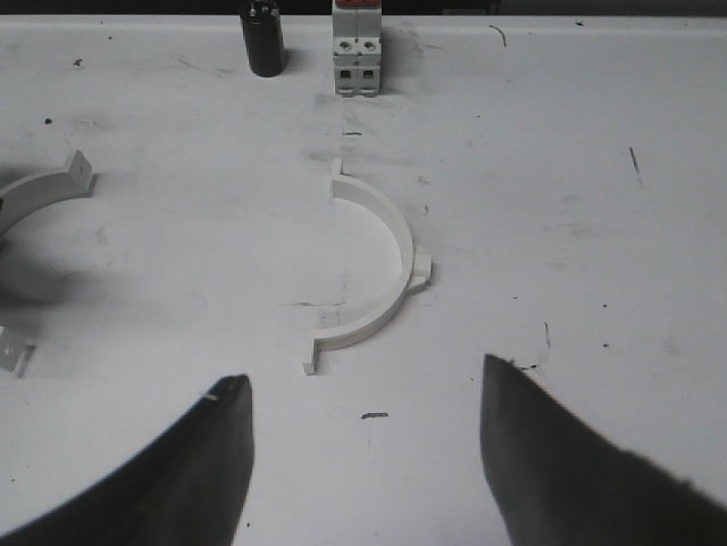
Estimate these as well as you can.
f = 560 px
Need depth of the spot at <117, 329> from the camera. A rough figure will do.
It's roughly 350 mm from the lens.

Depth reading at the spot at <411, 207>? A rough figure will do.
Somewhere near 395 mm.

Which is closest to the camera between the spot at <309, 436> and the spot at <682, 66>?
The spot at <309, 436> is in front.

